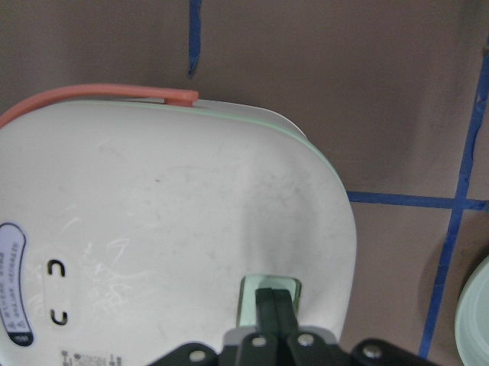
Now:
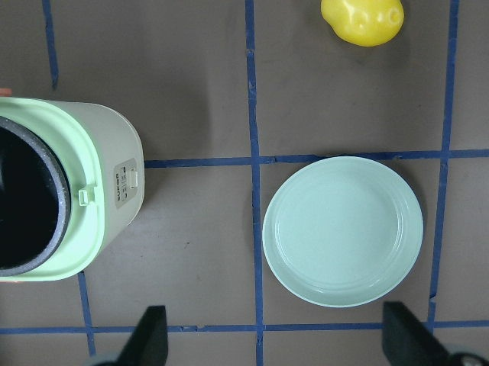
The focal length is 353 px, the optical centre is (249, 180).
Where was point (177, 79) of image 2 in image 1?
[373, 80]
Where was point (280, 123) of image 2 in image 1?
out of view
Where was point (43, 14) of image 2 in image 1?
out of view
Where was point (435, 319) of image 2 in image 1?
out of view
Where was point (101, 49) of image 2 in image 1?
[269, 24]
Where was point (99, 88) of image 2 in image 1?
[257, 82]
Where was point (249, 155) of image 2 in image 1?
[452, 195]
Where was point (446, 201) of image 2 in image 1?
out of view
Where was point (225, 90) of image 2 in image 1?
[441, 102]
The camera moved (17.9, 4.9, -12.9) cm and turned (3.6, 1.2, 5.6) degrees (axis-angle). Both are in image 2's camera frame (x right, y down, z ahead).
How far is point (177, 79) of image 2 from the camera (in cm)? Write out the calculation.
Match in image 1: (373, 80)
Lens distortion: small
Corrected for the turn = (373, 80) rotated by (-3.6, -1.2, -5.6) degrees = (354, 93)
Shift in x = 354 − 177 = 177 px
Pixels from centre = 354 − 249 = 105 px
Depth = (focal length × move right − pixels from centre × move ahead) / shift = (353 × 17.9 − 105 × (-12.9)) / 177 = (6318.7 − (-1354.5)) / 177 = 7673.2 / 177 = 43.4 cm
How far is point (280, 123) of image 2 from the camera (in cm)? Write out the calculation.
Match in image 1: out of view, so can't triangulate
Estimated depth ≈ 44.2 cm
